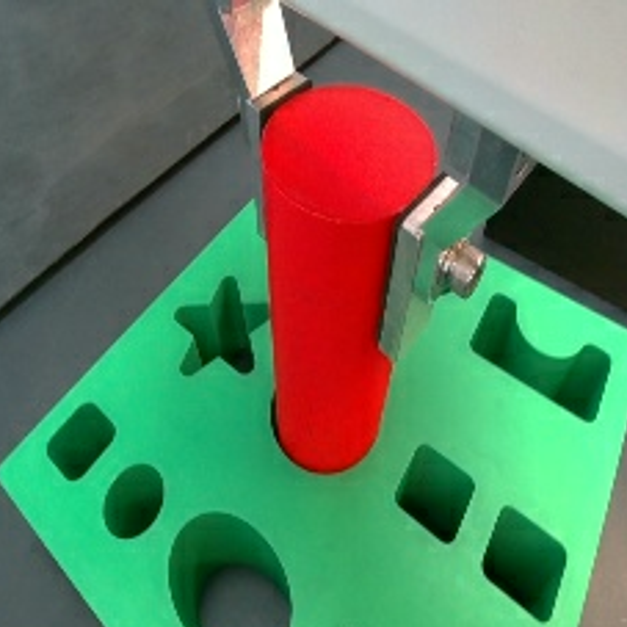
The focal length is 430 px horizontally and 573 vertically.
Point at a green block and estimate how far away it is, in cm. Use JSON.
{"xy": [451, 564], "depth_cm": 16.9}
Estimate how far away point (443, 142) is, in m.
0.40
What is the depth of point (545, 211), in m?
0.30
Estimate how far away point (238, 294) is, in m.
0.26
